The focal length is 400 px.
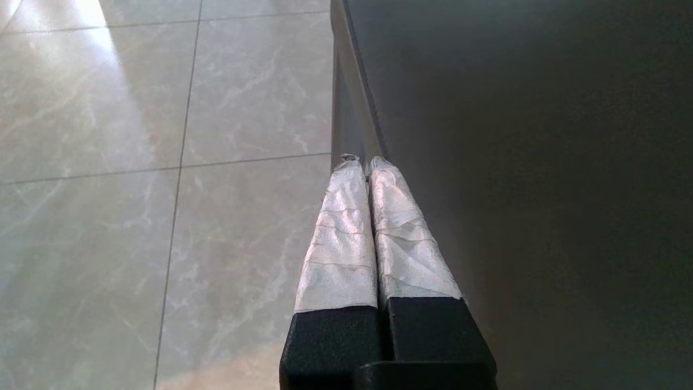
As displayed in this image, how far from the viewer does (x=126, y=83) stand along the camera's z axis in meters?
1.053

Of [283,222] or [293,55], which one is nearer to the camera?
[283,222]

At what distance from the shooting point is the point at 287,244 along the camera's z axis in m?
0.802

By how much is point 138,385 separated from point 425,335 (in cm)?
73.0

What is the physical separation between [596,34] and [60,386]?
2.811ft

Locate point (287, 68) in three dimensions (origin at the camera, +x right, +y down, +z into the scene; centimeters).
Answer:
(-16.6, -36.1, 112.0)

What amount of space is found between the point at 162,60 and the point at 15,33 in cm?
50.2

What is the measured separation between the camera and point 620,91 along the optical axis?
285 millimetres

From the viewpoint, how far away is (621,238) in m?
0.221

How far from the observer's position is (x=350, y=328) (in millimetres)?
74

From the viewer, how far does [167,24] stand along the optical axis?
1.225m

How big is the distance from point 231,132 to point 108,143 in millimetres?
293

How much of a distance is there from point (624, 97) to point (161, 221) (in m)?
0.798

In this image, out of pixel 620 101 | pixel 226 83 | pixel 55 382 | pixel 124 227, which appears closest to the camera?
pixel 620 101

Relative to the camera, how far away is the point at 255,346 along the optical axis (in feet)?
2.263

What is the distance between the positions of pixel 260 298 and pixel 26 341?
0.413 meters

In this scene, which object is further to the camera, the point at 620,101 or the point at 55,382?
the point at 55,382

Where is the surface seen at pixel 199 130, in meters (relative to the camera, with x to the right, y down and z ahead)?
(-0.365, -0.161, 0.968)

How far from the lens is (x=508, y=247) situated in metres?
0.212

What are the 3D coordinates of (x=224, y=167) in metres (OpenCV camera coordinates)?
(-0.280, -0.064, 0.905)

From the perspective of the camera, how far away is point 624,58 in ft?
0.998

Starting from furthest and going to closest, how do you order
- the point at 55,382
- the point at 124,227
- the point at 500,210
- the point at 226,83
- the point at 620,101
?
the point at 226,83
the point at 124,227
the point at 55,382
the point at 620,101
the point at 500,210

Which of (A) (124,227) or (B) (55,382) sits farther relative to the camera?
(A) (124,227)
